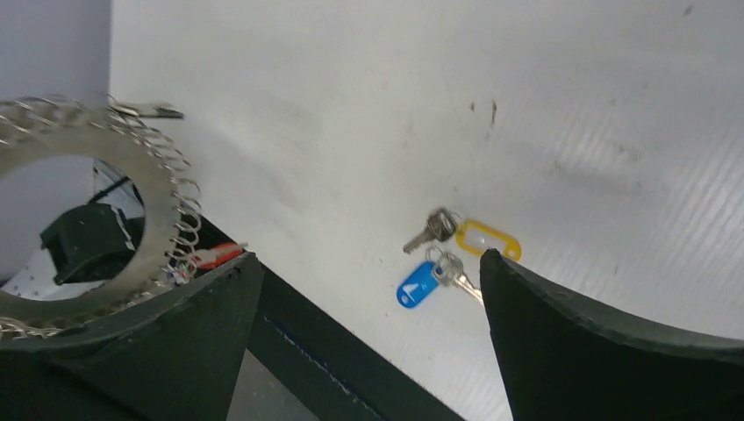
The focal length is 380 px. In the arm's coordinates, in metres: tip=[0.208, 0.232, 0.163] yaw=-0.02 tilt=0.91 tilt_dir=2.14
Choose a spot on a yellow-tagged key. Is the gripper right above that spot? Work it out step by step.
Yellow-tagged key: pixel (476, 237)
Where the gripper would land: (488, 204)
Error right in the image ≈ -0.006 m
Error up in the image ≈ -0.025 m
Image right, in the arm's axes = (cos(yaw), sin(yaw)) = (cos(-0.02), sin(-0.02)) = (1.000, -0.020)
Image up, in the arm's axes = (-sin(yaw), cos(yaw)) = (0.020, 1.000)
Move = error right × image right + error up × image up = -0.006 × (1.000, -0.020) + (-0.025) × (0.020, 1.000) = (-0.007, -0.025) m
Goal = tip + move = (0.208, 0.232) + (-0.007, -0.025) = (0.201, 0.207) m
Distance to move = √((-0.007)² + (-0.025)²) = 0.026 m
Lined up (within 0.02 m)? 0.026 ≥ 0.02, so no
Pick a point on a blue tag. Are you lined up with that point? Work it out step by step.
Blue tag: pixel (419, 284)
Where the gripper would land: (488, 204)
Error right in the image ≈ -0.050 m
Error up in the image ≈ -0.069 m
Image right, in the arm's axes = (cos(yaw), sin(yaw)) = (cos(-0.02), sin(-0.02)) = (1.000, -0.020)
Image up, in the arm's axes = (-sin(yaw), cos(yaw)) = (0.020, 1.000)
Move = error right × image right + error up × image up = -0.050 × (1.000, -0.020) + (-0.069) × (0.020, 1.000) = (-0.051, -0.068) m
Goal = tip + move = (0.208, 0.232) + (-0.051, -0.068) = (0.157, 0.164) m
Distance to move = √((-0.051)² + (-0.068)²) = 0.085 m
Lined up (within 0.02 m)? 0.085 ≥ 0.02, so no
